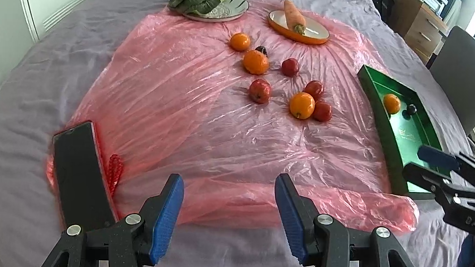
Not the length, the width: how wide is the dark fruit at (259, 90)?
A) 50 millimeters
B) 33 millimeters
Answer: B) 33 millimeters
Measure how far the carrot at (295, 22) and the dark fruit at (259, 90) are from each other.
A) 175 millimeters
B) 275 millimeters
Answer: B) 275 millimeters
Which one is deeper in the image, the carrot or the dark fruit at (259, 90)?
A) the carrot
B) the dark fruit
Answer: A) the carrot
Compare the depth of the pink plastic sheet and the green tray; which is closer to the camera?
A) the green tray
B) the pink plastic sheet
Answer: B) the pink plastic sheet
